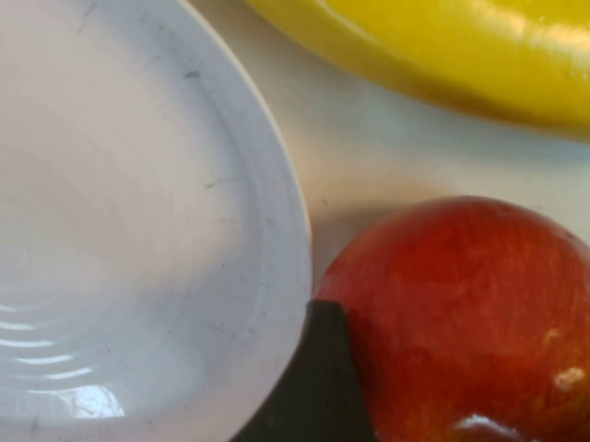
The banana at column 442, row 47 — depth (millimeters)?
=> 111
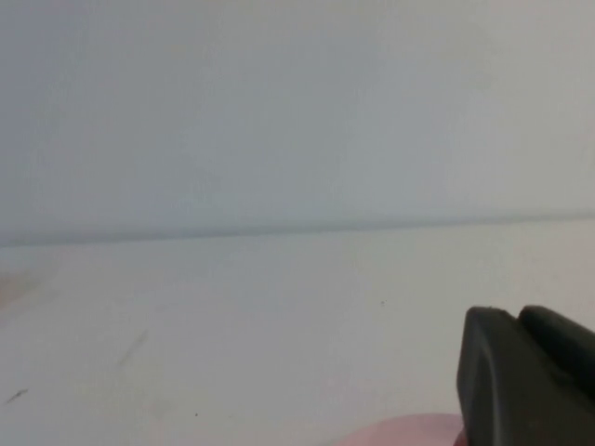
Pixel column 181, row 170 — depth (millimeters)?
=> 769
